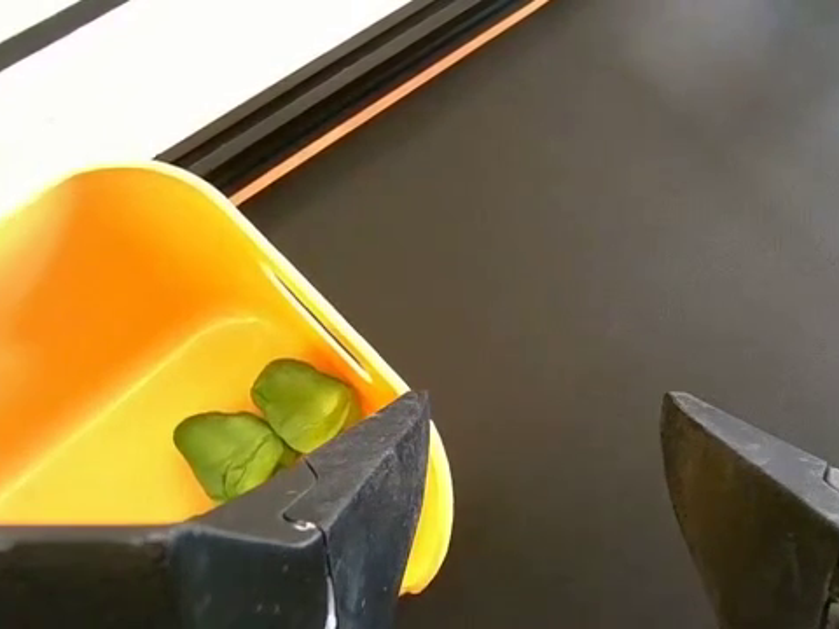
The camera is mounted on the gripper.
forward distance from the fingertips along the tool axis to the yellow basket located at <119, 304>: 8.5 centimetres
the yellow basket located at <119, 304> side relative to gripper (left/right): left
